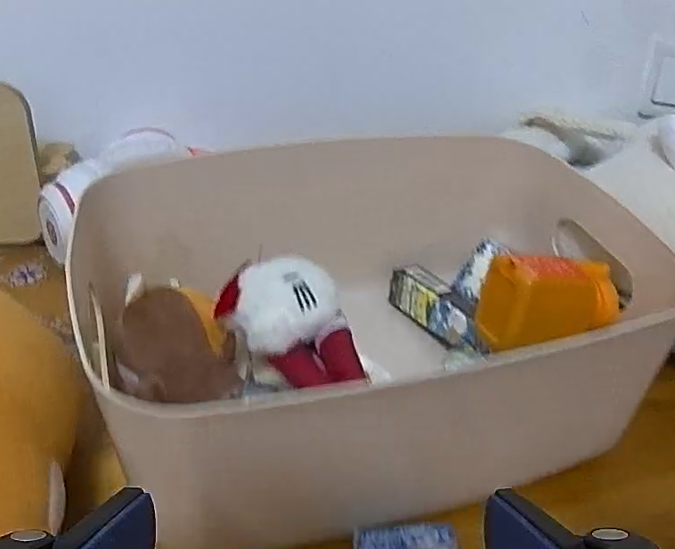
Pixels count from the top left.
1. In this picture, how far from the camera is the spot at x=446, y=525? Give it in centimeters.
29.1 centimeters.
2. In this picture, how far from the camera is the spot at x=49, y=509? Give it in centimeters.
24.2 centimeters.
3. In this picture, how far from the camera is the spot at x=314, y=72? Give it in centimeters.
53.5 centimeters.
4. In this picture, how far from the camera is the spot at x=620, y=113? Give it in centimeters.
61.8 centimeters.
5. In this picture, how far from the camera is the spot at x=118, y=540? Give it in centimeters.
11.2 centimeters.
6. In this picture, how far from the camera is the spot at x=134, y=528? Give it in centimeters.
12.0 centimeters.
